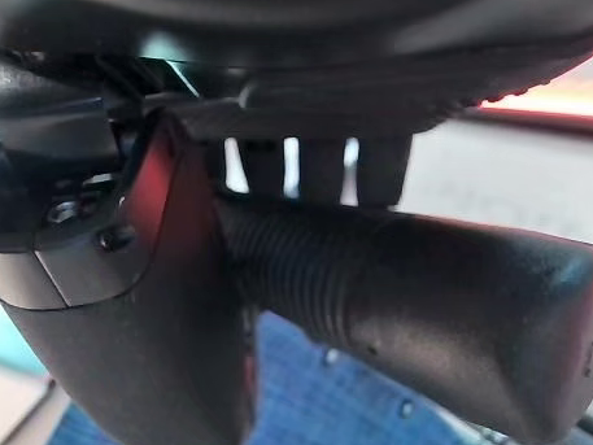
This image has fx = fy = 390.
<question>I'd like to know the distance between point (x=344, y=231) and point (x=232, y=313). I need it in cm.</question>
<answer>2.8 cm</answer>
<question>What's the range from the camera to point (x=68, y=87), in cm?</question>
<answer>5.3 cm</answer>
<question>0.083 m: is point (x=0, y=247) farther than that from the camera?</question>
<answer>Nope</answer>
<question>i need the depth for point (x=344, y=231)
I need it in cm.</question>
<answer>7.9 cm</answer>
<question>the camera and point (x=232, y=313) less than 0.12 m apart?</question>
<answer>Yep</answer>
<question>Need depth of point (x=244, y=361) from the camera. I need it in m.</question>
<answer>0.080 m</answer>
